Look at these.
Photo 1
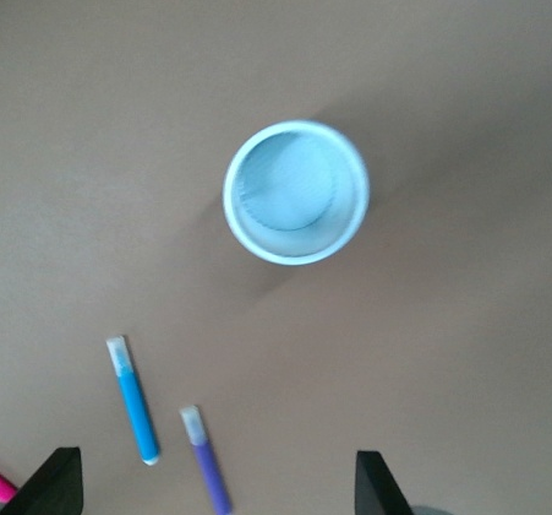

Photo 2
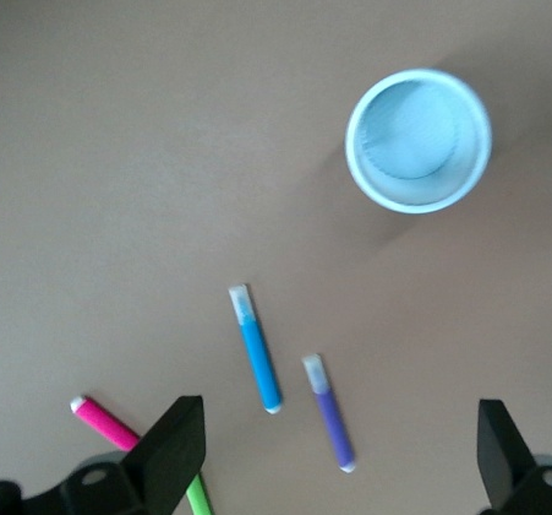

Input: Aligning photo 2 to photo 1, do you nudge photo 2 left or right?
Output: left
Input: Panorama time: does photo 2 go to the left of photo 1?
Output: yes
